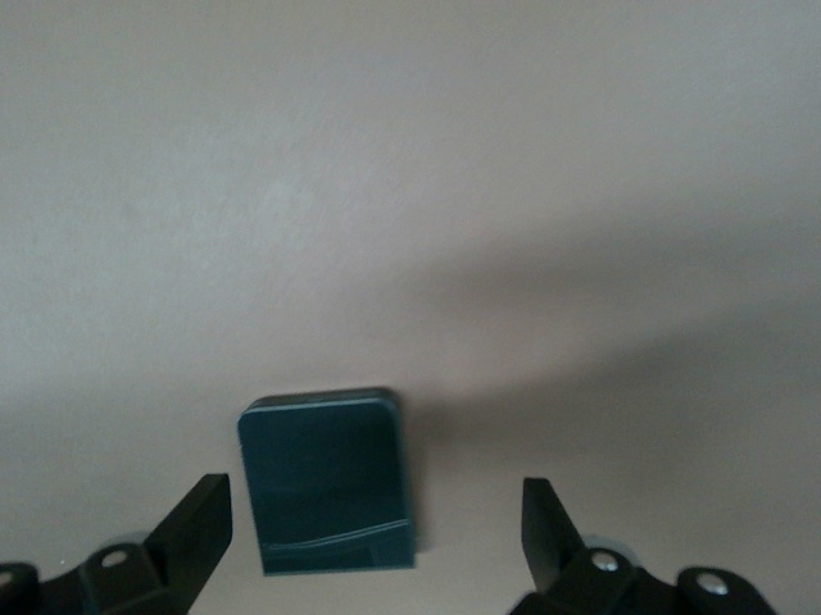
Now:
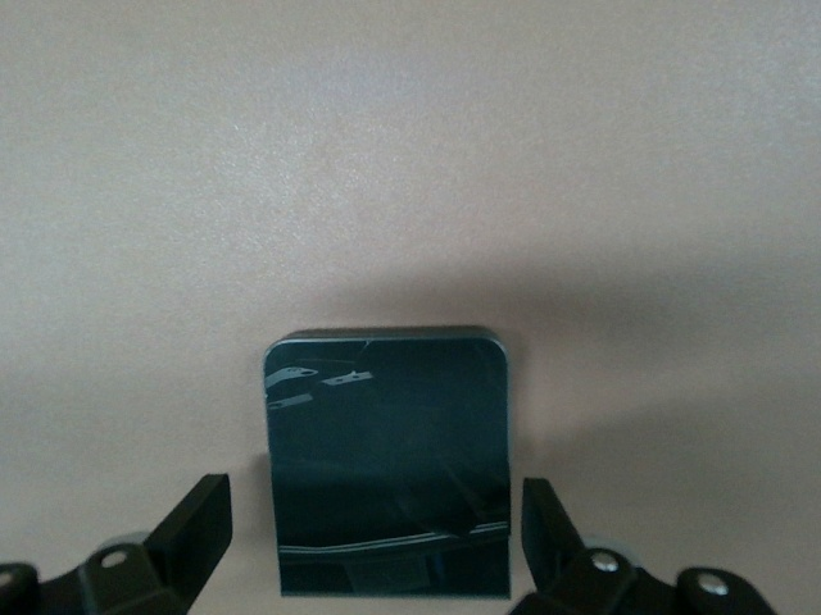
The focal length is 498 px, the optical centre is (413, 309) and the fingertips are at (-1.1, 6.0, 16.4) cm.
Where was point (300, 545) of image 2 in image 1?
[279, 542]
